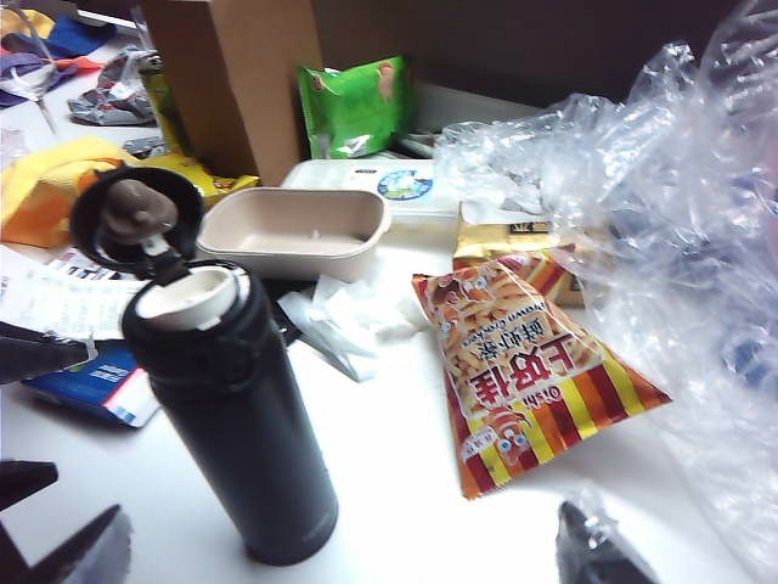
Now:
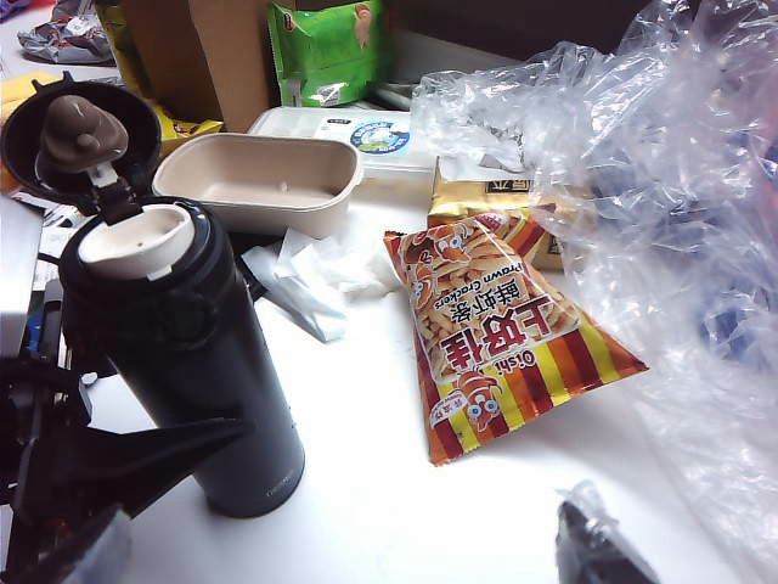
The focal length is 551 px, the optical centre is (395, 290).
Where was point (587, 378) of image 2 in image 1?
[613, 411]
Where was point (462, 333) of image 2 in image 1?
[490, 371]
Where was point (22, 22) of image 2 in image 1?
[70, 88]
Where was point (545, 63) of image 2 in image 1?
[559, 114]
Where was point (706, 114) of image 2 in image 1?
[712, 161]
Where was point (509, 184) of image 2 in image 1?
[530, 226]
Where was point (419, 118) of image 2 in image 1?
[442, 167]
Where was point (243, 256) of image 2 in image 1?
[279, 301]
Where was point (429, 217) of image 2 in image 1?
[454, 259]
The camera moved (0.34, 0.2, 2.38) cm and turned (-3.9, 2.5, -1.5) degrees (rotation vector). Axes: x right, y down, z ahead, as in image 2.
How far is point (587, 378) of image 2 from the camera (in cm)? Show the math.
Same point in image 1: (613, 411)
Lens distortion: small
Corrected for the turn = (613, 411) rotated by (3.9, -2.5, 1.5) degrees = (580, 376)
Disparity in x = 580 - 587 = -7 px, too small to triangulate
Depth ~ 35.1 cm
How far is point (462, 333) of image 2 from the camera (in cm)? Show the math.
Same point in image 1: (490, 371)
Lens distortion: small
Corrected for the turn = (490, 371) rotated by (3.9, -2.5, 1.5) degrees = (463, 335)
Disparity in y = 335 - 333 = 2 px, too small to triangulate
Depth ~ 37.0 cm
